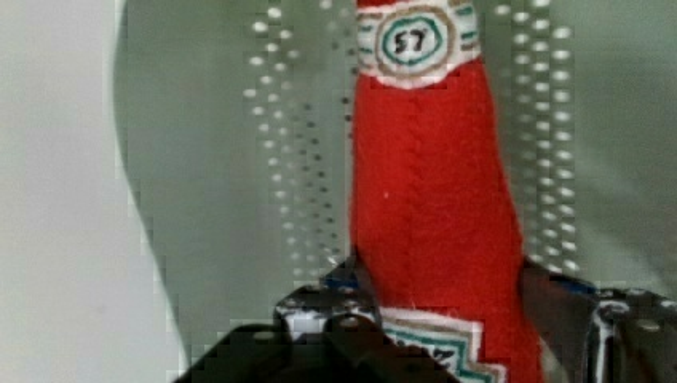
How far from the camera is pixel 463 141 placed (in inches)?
5.94

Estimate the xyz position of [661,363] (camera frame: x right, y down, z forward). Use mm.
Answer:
(56, 32, 88)

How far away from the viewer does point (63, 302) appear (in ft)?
0.615

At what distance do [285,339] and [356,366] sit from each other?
0.020 metres

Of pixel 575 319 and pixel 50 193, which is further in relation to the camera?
pixel 50 193

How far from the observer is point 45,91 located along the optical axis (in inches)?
6.79

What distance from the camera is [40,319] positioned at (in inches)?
7.38

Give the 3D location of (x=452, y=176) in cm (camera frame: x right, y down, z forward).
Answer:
(3.3, -0.3, 15.2)

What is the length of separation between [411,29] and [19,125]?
140mm

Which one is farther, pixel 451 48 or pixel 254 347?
pixel 451 48

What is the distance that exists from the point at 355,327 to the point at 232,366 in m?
0.028

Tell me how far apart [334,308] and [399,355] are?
0.106ft

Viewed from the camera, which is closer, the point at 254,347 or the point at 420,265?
the point at 254,347

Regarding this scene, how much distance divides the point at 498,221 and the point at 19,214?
0.170m

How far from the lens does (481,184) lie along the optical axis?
15.4cm

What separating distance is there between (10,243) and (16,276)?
0.043 feet

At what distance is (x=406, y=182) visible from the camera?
15.4 centimetres

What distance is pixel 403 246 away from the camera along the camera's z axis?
0.157 meters

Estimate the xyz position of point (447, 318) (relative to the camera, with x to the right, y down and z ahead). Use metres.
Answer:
(0.032, 0.042, 0.157)

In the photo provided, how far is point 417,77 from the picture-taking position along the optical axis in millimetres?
150

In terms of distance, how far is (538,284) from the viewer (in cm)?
15.0
